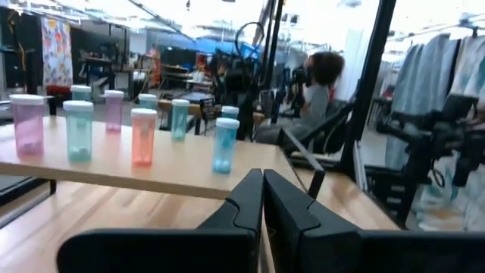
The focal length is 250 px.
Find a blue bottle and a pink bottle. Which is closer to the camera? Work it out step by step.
Blue bottle: at (226, 124), depth ≈ 27.8 cm
Pink bottle: at (27, 103), depth ≈ 25.0 cm
Depths: 25.0 < 27.8
Closer: pink bottle
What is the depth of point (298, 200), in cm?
7.4
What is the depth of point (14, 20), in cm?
347.1
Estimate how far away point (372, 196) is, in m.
0.638
